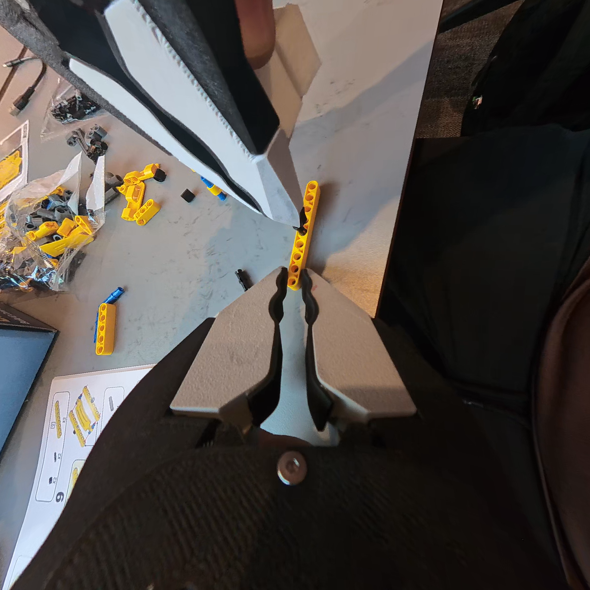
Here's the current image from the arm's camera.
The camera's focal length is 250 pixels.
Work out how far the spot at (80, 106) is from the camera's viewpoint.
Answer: 10.7 inches
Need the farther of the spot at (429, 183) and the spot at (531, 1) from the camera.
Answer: the spot at (531, 1)
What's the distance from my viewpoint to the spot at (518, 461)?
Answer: 7.0 inches
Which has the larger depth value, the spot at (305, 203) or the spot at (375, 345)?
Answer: the spot at (305, 203)
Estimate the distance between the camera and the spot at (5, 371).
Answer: 7.3 inches
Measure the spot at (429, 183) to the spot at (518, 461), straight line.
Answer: 9.4 inches
